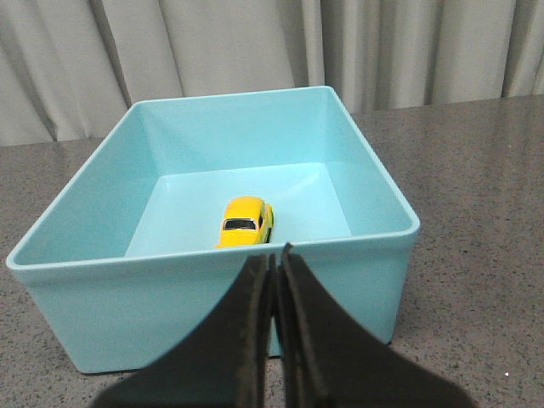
How far is the spot at pixel <138, 213> away from the spot at pixel <220, 96>? (Unit: mm) -> around 169 mm
Would you say the spot at pixel <138, 213> sits under 300 mm away from the camera? -> no
hey which is further back, the spot at pixel <514, 54> or the spot at pixel <228, 201> -> the spot at pixel <514, 54>
i need the depth for the spot at pixel <163, 273>
(Unit: mm) -> around 238 mm
From the spot at pixel <228, 201>, how far is the spot at pixel <483, 33>? (Unit: mm) -> around 514 mm
How far into the scene is the spot at pixel <480, 388>, counting from the camera? (Unit: mm) -> around 260 mm
